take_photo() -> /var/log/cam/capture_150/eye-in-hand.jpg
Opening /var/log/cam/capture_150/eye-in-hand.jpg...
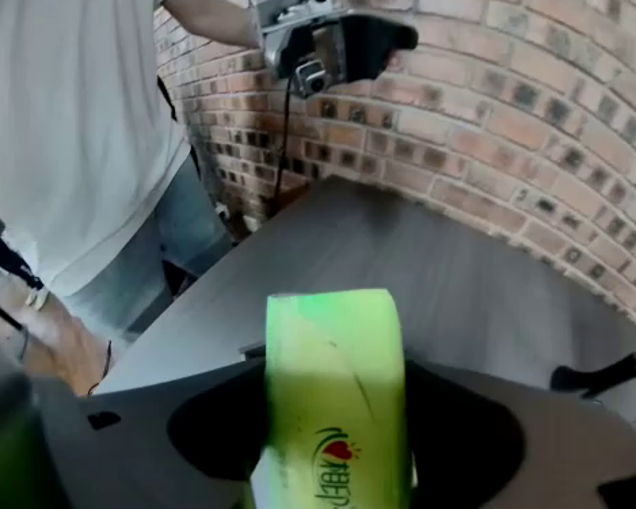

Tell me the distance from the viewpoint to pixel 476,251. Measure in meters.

Close to 0.351 m.

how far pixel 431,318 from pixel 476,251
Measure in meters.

The distance is about 0.208 m.

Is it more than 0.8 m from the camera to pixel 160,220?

no

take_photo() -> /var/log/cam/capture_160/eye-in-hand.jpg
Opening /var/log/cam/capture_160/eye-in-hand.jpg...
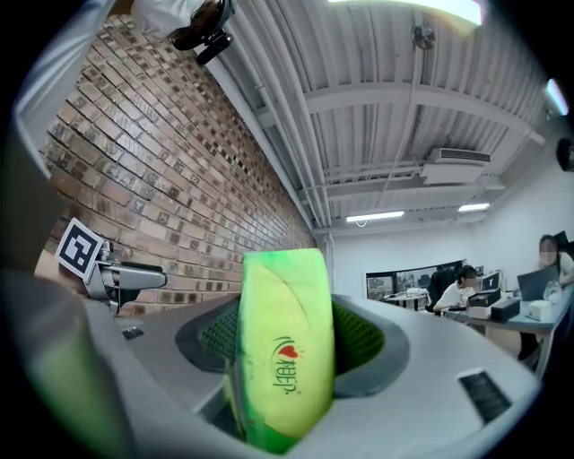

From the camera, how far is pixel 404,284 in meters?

It's about 2.829 m away.

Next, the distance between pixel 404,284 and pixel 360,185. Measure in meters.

I get 3.011 m.

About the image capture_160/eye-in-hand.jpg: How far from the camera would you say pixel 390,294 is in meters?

Maybe 2.924 m.

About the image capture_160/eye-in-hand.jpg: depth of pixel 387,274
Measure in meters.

About 3.092 m.

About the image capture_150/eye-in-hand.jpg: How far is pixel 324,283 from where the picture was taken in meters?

Approximately 0.312 m.

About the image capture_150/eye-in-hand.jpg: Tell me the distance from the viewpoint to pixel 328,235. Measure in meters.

0.381 m or so.

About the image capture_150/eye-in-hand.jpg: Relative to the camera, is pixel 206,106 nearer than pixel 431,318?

no

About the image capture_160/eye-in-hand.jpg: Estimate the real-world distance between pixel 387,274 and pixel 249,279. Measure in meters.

4.263 m or so.

